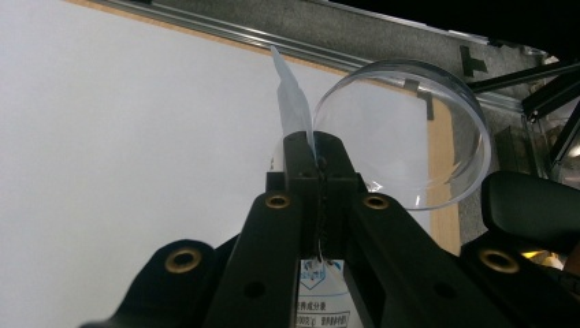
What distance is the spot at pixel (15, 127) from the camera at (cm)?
about 25.7 centimeters
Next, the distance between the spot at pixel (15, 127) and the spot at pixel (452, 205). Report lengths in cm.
about 41.8 centimeters
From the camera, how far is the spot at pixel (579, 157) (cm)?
about 120.0 centimeters
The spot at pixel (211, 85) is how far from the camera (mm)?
about 313 millimeters
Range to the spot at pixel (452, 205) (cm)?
about 30.8 centimeters
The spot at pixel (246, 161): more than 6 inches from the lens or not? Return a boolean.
true
